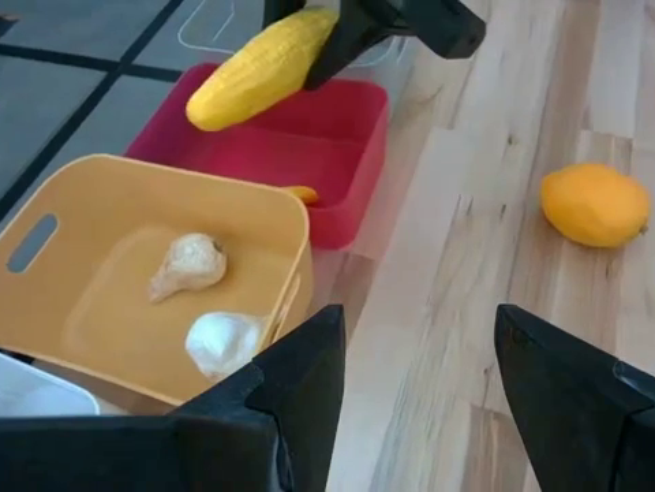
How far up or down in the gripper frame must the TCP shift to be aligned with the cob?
I'd say 7 cm up.
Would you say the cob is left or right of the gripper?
Going by the photo, left.
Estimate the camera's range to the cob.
Looks like 26 cm.
